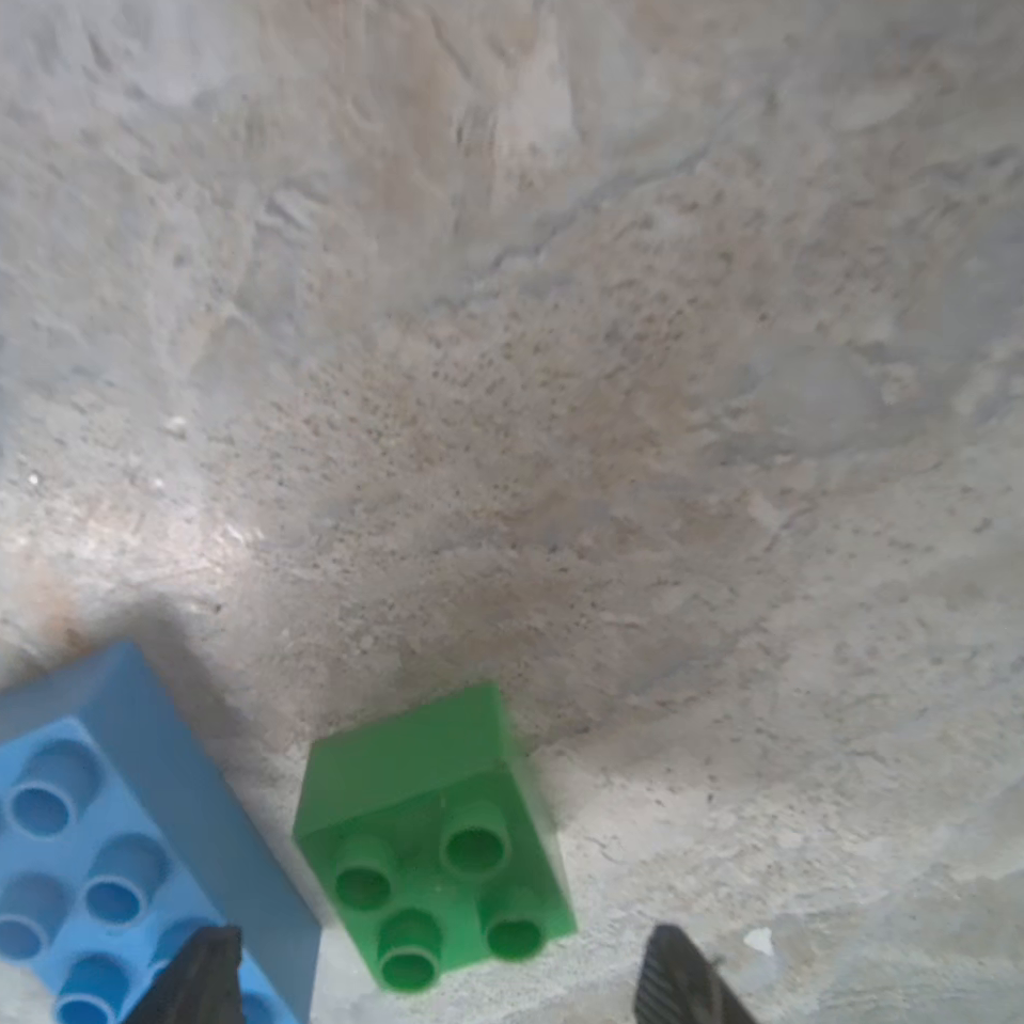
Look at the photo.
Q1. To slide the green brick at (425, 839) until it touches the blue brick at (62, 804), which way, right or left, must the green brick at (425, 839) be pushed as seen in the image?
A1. left

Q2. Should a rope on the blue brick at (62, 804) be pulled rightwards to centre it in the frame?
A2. yes

